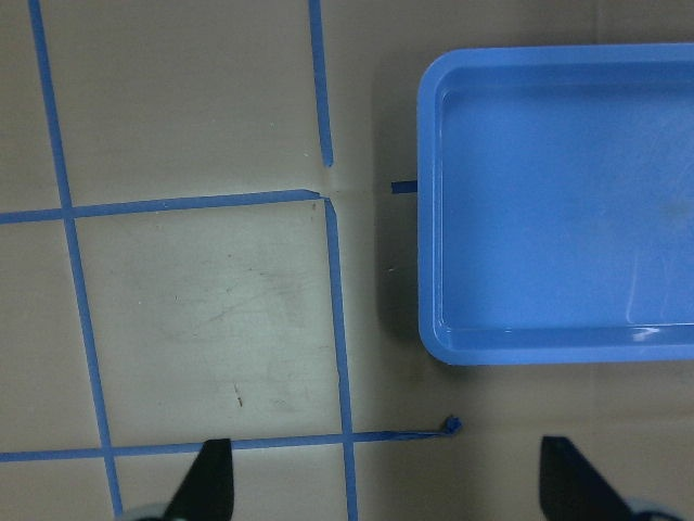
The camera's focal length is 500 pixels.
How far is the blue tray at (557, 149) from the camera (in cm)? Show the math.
Actual size ≈ 26.4 cm
Edges: (555, 46), (557, 361)
Size in the image = √((557 - 555)² + (361 - 46)²) = 315 px
Distance from the camera = focal length · actual size / size in the image = 500 · 26.4 / 315 = 41.9 cm
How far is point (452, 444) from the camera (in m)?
0.494
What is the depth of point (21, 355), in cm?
48.3
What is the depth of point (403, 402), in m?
0.487
